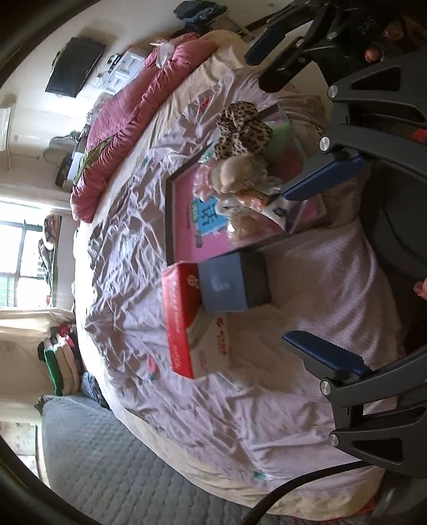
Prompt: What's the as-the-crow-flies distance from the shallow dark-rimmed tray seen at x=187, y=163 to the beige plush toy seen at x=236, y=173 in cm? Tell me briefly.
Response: Estimated: 23.8 centimetres.

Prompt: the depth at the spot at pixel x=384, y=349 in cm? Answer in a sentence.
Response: It's about 17.6 centimetres away.

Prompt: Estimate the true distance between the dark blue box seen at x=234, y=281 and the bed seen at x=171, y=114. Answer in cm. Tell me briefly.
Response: About 66.0 centimetres, straight-line.

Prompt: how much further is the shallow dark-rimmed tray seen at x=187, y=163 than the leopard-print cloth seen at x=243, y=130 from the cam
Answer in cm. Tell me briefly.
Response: By about 15.8 centimetres.

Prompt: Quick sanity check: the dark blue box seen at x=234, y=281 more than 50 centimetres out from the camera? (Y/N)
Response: N.

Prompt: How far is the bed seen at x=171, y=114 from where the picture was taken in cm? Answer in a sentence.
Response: It's roughly 54.5 centimetres from the lens.

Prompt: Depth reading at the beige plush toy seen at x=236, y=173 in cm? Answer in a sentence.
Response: Its depth is about 20.1 centimetres.

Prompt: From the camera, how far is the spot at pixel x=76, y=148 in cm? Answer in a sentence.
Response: The spot at pixel x=76, y=148 sits about 183.3 centimetres away.

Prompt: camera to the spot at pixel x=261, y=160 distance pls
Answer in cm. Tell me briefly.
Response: Around 24.5 centimetres.

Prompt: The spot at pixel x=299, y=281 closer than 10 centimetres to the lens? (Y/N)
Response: N.

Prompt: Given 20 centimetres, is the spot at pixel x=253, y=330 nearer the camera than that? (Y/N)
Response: N.

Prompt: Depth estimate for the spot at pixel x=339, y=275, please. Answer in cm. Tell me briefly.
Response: 21.6 centimetres.

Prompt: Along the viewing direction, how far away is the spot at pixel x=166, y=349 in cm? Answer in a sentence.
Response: I'd say 43.4 centimetres.

